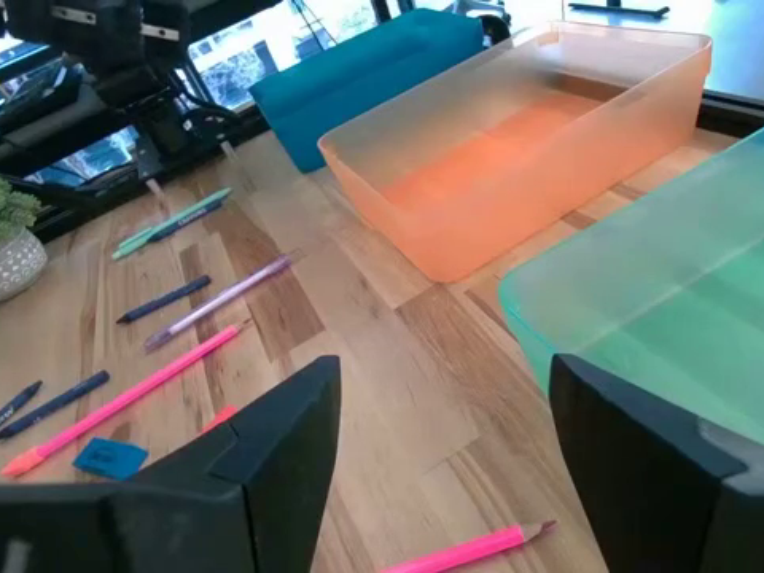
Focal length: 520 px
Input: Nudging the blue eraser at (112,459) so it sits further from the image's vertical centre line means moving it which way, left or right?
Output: Left.
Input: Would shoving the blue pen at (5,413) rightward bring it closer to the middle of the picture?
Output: Yes.
